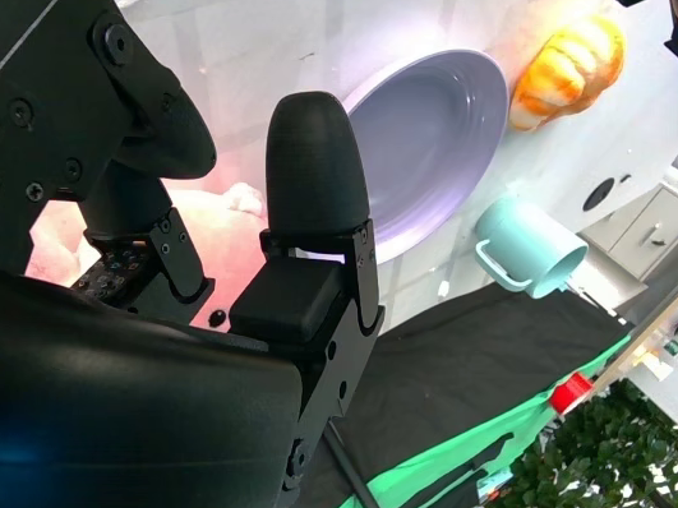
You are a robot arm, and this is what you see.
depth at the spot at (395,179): 415 mm
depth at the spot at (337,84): 323 mm
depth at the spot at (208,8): 242 mm
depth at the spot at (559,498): 3726 mm
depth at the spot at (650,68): 547 mm
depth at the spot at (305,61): 297 mm
